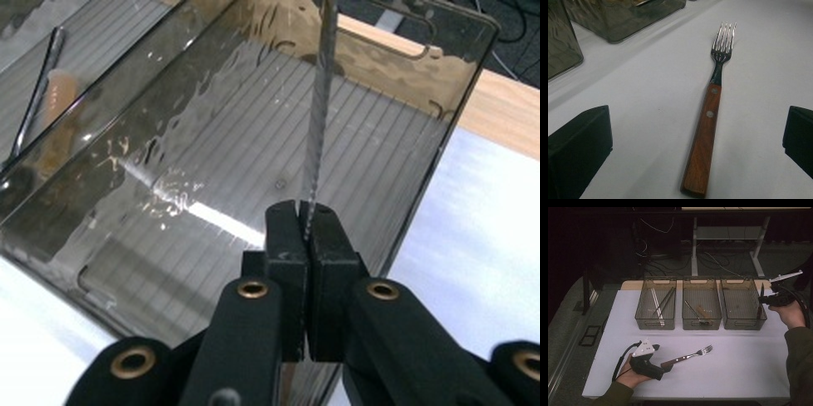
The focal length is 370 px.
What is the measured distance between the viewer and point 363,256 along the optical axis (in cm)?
23.6

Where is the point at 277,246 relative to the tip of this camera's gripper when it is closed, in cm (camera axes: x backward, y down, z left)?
(3.0, 0.3, 0.4)

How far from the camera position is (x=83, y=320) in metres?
0.214

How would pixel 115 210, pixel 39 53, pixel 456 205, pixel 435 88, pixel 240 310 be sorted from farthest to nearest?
1. pixel 39 53
2. pixel 435 88
3. pixel 456 205
4. pixel 115 210
5. pixel 240 310

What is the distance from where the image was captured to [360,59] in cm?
29.1

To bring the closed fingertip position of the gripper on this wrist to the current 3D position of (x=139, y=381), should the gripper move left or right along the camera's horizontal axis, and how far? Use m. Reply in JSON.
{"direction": "left", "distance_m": 0.024}

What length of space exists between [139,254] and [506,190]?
25.0cm

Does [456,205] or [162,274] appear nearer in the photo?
[162,274]

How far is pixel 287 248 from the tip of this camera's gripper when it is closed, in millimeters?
30

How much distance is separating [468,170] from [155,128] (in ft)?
0.701

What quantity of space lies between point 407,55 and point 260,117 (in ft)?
0.384

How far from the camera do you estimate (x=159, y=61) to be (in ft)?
0.769

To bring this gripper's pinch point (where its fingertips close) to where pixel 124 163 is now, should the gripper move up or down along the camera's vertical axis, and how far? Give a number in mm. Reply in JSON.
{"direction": "up", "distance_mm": 30}

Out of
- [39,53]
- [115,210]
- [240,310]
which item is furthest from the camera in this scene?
[39,53]

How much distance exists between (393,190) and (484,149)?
7.6 centimetres

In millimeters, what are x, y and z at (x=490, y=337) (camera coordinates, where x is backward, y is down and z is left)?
(-214, 77, -127)

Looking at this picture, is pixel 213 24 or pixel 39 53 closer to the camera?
pixel 213 24

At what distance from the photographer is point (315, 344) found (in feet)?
0.263

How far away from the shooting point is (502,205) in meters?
0.250

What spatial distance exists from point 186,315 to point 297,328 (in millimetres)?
155

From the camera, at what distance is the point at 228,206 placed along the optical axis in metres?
0.248

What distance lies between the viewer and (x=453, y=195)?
253mm

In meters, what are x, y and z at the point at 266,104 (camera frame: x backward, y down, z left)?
(-0.288, -0.078, 0.004)

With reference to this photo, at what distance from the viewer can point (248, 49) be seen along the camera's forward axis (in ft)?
0.915

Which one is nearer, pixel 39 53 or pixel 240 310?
pixel 240 310

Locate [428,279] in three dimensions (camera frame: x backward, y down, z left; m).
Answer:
(-0.228, 0.047, -0.097)

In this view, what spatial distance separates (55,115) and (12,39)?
0.309 ft
